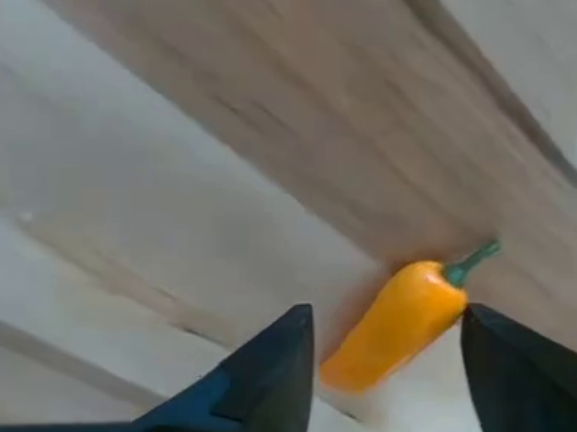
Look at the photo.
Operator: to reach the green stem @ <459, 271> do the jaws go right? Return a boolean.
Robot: True
